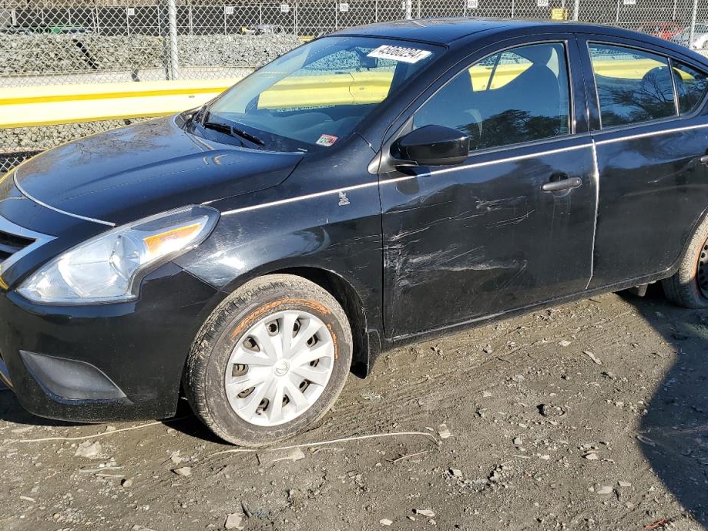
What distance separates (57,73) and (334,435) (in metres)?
6.87

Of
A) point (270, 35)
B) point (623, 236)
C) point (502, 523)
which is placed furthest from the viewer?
point (270, 35)

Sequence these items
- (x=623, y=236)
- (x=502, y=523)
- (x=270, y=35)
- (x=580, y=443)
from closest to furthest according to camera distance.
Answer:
(x=502, y=523)
(x=580, y=443)
(x=623, y=236)
(x=270, y=35)

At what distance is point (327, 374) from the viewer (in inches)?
134

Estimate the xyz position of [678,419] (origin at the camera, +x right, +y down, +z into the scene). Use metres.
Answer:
(1.49, 0.71, 3.64)

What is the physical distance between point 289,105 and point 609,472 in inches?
90.1

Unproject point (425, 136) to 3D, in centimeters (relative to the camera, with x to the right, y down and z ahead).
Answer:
(30, -55, 335)

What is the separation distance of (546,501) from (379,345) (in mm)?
969

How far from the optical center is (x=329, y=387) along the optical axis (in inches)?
135

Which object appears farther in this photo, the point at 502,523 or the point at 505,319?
the point at 505,319

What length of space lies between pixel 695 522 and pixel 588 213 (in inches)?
62.9

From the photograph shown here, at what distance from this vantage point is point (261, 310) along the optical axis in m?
3.14

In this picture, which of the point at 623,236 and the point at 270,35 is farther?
the point at 270,35

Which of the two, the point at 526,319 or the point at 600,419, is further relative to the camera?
the point at 526,319

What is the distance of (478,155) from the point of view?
12.0 ft

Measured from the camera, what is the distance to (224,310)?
3.09 m

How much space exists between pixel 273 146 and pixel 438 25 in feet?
4.08

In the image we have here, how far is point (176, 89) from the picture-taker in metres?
7.74

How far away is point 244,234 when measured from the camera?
3.09 meters

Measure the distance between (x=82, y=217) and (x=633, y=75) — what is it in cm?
296

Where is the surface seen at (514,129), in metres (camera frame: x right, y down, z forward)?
(0.77, -0.65, 3.78)

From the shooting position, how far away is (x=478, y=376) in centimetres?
403

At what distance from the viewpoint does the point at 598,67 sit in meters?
4.08
